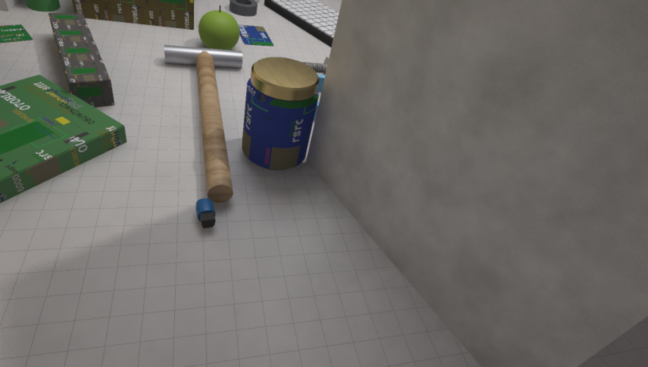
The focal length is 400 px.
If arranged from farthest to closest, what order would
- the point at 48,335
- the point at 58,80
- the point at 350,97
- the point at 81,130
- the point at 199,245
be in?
the point at 58,80
the point at 81,130
the point at 350,97
the point at 199,245
the point at 48,335

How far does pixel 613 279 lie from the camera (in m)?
0.223

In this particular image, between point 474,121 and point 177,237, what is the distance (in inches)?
10.45

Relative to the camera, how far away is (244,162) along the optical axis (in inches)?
17.77

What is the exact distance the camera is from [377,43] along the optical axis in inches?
13.05

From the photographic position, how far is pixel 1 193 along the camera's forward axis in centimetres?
34.0

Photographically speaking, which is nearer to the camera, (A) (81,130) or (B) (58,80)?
(A) (81,130)

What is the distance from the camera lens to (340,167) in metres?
0.419

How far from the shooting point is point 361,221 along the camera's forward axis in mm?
410

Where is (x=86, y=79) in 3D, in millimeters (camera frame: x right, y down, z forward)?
(-269, -118, 449)

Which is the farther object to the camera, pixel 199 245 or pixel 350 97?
pixel 350 97

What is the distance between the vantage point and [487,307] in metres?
0.301

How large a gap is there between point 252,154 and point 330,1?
68.9cm

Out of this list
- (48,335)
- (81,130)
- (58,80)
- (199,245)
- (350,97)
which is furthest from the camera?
(58,80)

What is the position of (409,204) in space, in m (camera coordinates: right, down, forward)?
(0.075, 0.018, 0.346)

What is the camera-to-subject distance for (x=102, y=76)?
46.0 cm

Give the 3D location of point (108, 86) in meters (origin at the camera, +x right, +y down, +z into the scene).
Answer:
(-0.252, -0.113, 0.462)

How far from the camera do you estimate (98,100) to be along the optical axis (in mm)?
467

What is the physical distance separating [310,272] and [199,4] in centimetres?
65.1

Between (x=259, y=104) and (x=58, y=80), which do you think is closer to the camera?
(x=259, y=104)

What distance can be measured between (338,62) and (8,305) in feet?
1.079

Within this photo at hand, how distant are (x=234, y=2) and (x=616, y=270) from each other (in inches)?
30.16

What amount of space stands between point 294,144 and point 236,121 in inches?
4.67
